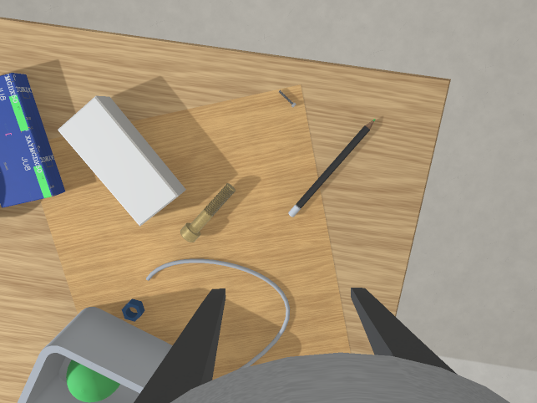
Getting the TCP in line with the nut takes 15.4 centimetres left and 14.6 centimetres down.
From the end effector fingertips to the bolt at 206,214 it is 23.3 centimetres.
The lateral offset of the bin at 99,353 from the gripper fingertips is 16.7 centimetres left.
If you compare the pencil and the ball, the one nearest the gripper jaws is the pencil.
Depth aside, aligning with the block at 121,158 needs a move of 14.0 centimetres left and 2.6 centimetres up.
